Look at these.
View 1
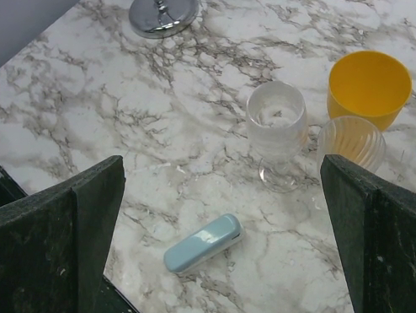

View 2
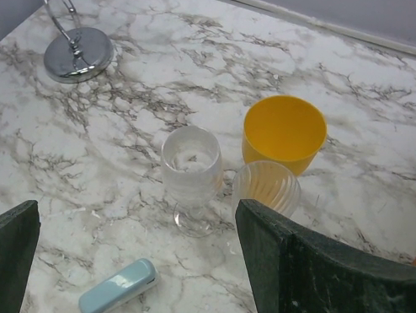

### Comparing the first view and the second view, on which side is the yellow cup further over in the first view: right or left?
right

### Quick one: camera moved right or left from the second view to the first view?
left

